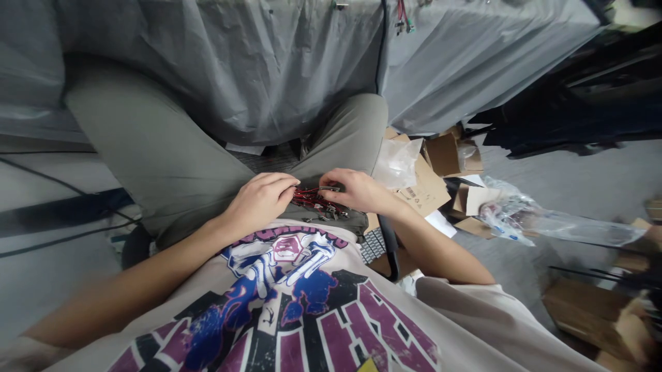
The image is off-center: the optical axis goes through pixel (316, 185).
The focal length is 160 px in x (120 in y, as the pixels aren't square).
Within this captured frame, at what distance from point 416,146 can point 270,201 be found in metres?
0.711

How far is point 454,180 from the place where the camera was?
1.272m

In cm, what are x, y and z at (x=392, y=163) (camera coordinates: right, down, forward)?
(33.7, -13.0, 72.7)

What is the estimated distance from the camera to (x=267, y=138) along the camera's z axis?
0.560m

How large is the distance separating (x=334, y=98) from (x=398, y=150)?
1.408ft

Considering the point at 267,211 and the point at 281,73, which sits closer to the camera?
the point at 267,211

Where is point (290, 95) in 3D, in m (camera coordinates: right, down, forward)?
(-0.056, -0.258, 0.354)

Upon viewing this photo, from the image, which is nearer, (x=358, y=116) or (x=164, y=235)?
(x=164, y=235)

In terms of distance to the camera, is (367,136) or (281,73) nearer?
(281,73)

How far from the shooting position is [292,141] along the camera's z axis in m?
0.913

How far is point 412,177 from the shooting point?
2.515 feet

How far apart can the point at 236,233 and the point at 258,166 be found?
68.9cm

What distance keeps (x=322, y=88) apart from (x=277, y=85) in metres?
0.107

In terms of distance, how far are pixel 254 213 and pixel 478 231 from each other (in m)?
1.647

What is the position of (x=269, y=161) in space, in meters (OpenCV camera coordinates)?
(-0.250, -0.164, 0.868)

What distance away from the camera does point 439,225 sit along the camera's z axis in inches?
45.10

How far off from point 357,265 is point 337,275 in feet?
0.222

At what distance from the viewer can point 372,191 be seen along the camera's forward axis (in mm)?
248

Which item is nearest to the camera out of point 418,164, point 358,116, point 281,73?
point 281,73

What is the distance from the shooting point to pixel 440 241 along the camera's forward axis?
9.96 inches

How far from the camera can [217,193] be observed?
0.317m

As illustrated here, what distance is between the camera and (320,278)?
0.215 metres

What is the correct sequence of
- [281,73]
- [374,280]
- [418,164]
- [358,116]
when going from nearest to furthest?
[374,280], [281,73], [358,116], [418,164]
